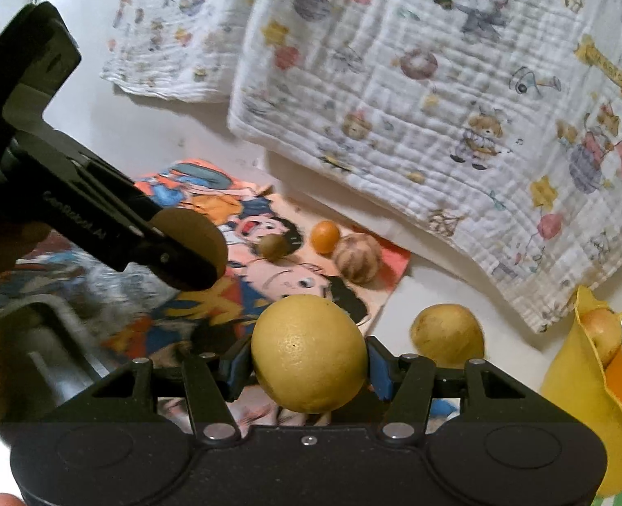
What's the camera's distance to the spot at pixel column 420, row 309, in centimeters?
About 29.7 cm from the camera.
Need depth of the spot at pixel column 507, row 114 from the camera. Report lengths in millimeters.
Roughly 210 mm.
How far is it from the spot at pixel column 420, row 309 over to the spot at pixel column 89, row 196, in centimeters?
approx 29.4 cm
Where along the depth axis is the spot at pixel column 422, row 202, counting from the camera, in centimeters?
That's 28.3 cm.
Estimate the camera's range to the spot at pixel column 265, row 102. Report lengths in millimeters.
Roughly 290 mm from the viewpoint.
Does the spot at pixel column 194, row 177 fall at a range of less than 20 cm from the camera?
Nope
